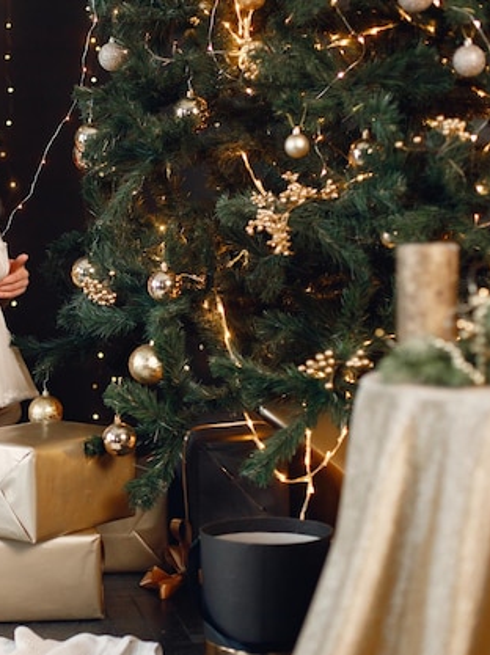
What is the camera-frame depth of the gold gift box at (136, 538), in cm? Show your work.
Edges: (162, 495), (162, 566)
True size across the line of sight ~ 14.5 cm
Size in the image = 566 - 495 = 71 px
Focal length ~ 1270 px
Depth = focal length * true size / size in the image = 1270 * 14.5 / 71 = 259.4 cm
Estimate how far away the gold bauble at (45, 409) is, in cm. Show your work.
Edges: (27, 408), (62, 408)
True size across the line of sight ~ 7.5 cm
Size in the image = 62 - 27 = 35 px
Depth = focal length * true size / size in the image = 1270 * 7.5 / 35 = 272.1 cm
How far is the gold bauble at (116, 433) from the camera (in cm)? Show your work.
Edges: (105, 428), (132, 451)
True size across the line of sight ~ 6.8 cm
Size in the image = sqrt((132 - 105)**2 + (451 - 428)**2) = 35 px
Depth = focal length * true size / size in the image = 1270 * 6.8 / 35 = 246.7 cm
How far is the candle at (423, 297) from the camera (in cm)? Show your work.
Edges: (425, 242), (425, 337)
True size across the line of sight ~ 9.8 cm
Size in the image = 337 - 242 = 95 px
Depth = focal length * true size / size in the image = 1270 * 9.8 / 95 = 131.0 cm
